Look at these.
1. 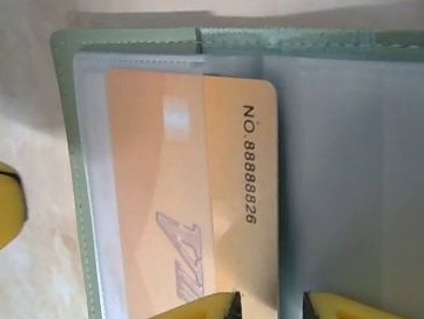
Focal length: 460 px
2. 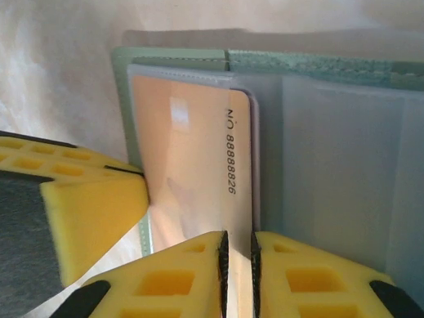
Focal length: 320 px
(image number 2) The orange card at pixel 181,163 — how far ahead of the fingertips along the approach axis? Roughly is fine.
2 cm
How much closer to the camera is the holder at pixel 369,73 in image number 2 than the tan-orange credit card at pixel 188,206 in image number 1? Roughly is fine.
3 cm
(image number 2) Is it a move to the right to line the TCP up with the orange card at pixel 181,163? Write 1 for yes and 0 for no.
0
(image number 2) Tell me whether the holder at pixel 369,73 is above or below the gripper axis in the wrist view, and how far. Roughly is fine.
5 cm up
